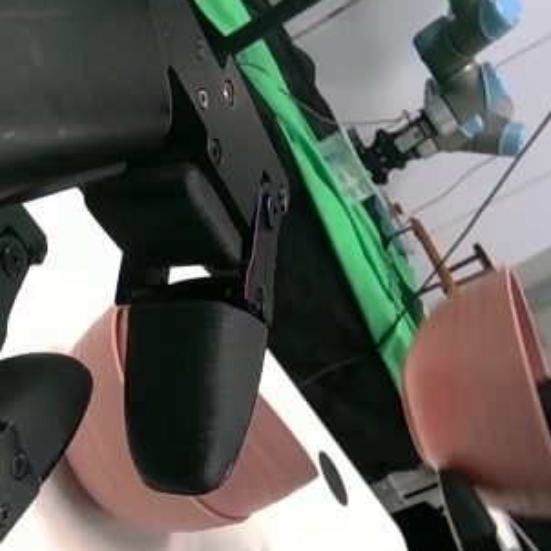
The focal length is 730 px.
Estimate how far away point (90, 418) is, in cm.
30.6
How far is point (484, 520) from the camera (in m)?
0.293
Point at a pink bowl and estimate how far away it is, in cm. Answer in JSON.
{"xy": [473, 369], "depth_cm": 31.7}
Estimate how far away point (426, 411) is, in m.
0.335
